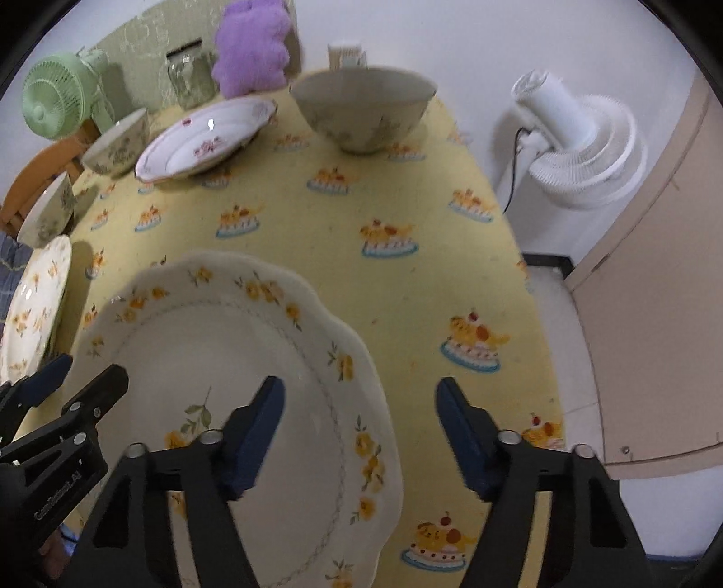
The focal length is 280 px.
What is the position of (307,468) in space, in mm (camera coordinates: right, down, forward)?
(-24, 73, 113)

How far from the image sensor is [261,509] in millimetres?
105

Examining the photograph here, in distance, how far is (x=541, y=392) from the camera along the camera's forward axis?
0.444ft

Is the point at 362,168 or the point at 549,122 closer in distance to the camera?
the point at 362,168

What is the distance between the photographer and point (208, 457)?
2.46 inches

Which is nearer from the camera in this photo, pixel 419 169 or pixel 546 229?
pixel 419 169

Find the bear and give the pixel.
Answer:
(251, 45)

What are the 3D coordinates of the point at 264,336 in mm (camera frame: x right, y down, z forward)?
(-49, 13, 137)

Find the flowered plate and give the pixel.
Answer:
(34, 299)

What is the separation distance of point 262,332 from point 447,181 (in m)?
0.192

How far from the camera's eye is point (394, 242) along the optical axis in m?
0.183

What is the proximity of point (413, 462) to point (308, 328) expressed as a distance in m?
0.084

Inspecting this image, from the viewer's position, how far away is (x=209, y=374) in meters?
0.135

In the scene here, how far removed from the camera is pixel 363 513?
9.1 centimetres

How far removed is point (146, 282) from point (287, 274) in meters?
0.098

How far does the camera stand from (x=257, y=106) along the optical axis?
9.92 inches

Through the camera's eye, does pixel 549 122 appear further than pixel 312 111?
Yes

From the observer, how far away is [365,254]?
178mm

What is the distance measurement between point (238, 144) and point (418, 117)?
161 mm
